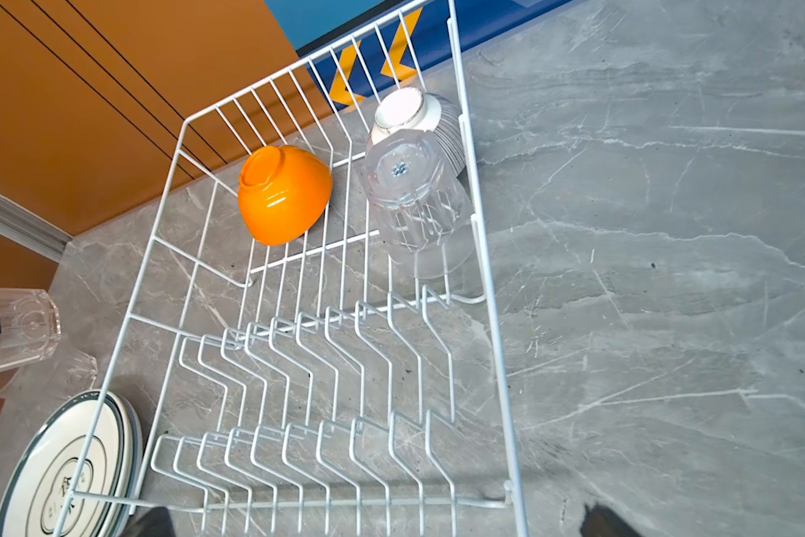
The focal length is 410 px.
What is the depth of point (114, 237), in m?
0.697
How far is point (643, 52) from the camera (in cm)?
39.0
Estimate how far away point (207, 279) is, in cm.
53.6
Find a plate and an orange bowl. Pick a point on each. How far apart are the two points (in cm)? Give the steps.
Plate: pixel (35, 495), depth ≈ 46.0 cm
Orange bowl: pixel (287, 183), depth ≈ 42.9 cm
Difference in the image plane ≈ 43.2 cm
Depth difference = 46.0 - 42.9 = 3.1 cm
Distance = sqrt(difference in the image plane^2 + depth difference^2) = sqrt(43.2^2 + 3.1^2) = 43.3 cm
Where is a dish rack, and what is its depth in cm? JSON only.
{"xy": [332, 442], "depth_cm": 35.8}
